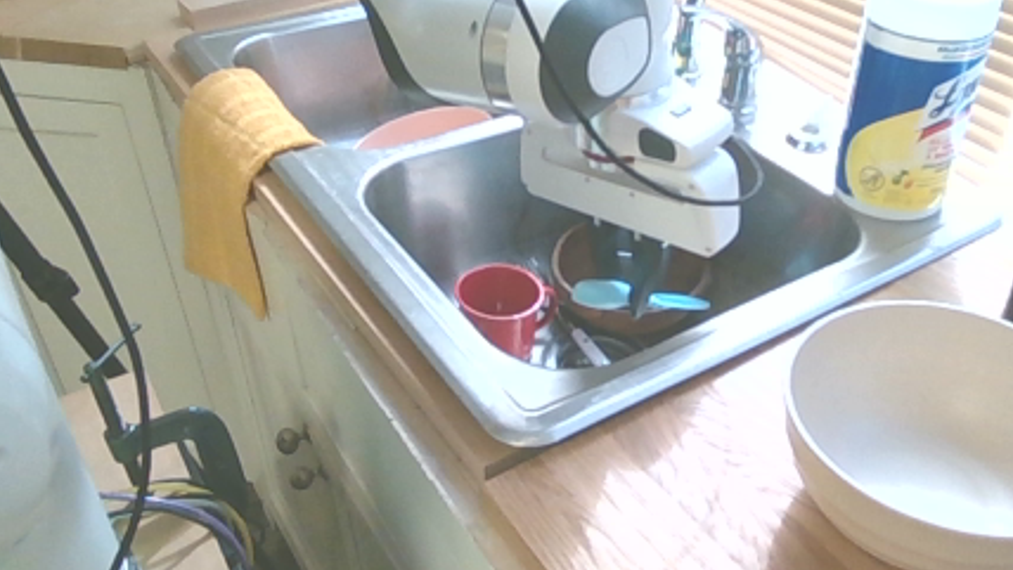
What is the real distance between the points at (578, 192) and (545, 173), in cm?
3.7
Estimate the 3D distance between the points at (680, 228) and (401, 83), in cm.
23.4
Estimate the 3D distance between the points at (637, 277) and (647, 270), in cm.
1.0
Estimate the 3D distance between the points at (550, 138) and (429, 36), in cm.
17.6
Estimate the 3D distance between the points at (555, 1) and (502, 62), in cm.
4.9
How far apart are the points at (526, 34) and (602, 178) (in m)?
0.197
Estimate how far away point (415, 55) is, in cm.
62.2
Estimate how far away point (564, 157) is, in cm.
76.4
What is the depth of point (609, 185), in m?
0.741
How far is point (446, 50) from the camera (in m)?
0.604
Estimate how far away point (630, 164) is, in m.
0.710
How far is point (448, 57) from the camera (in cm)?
60.6
